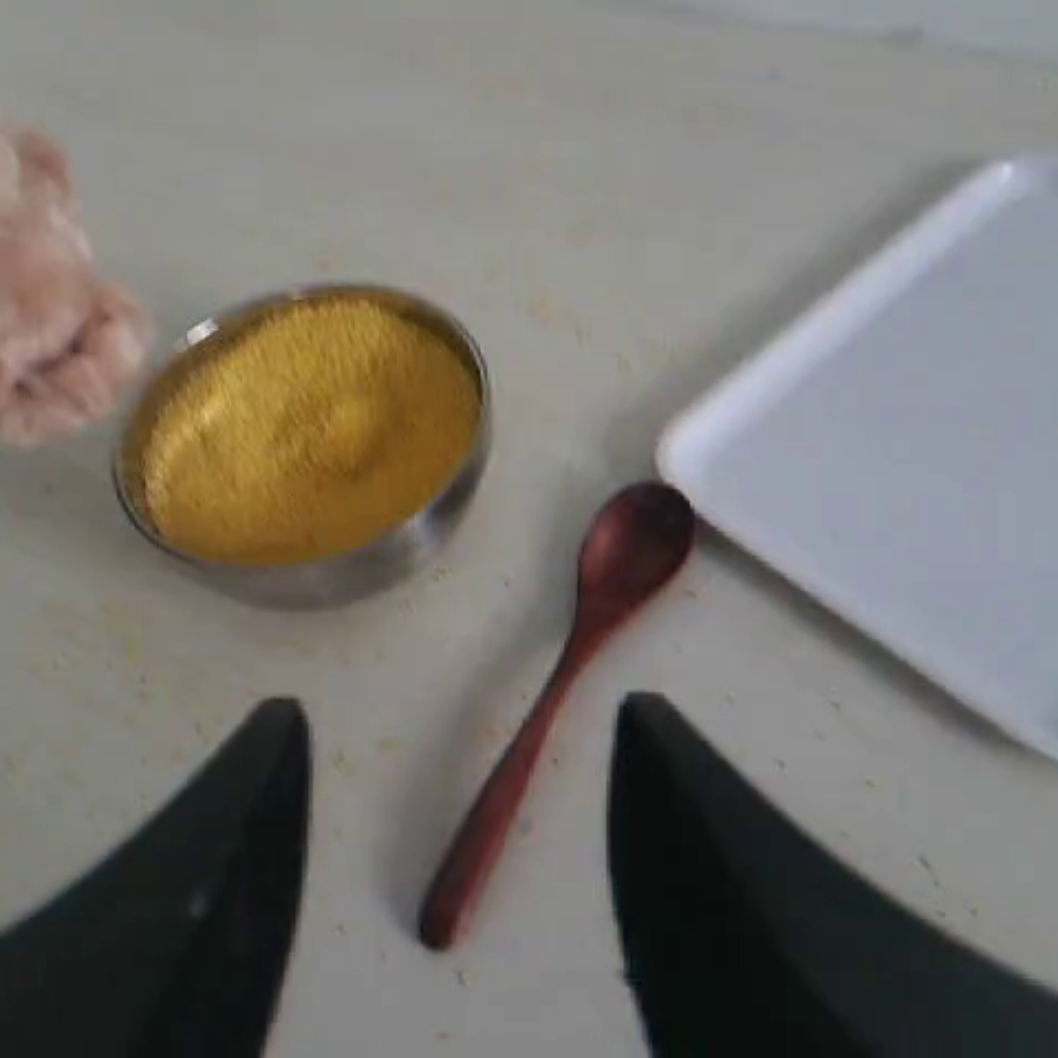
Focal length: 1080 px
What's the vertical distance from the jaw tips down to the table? I'd estimate 23.1 cm.
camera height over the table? The camera is at 34.4 cm.
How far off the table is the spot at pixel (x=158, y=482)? It's 4.8 cm up.
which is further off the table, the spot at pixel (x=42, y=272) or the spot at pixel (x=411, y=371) The spot at pixel (x=42, y=272) is higher.
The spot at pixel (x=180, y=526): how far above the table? Its height is 4.7 cm.
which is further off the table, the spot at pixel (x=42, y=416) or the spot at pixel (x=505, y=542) It's the spot at pixel (x=42, y=416).
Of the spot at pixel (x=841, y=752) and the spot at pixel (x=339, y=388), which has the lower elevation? It's the spot at pixel (x=841, y=752).
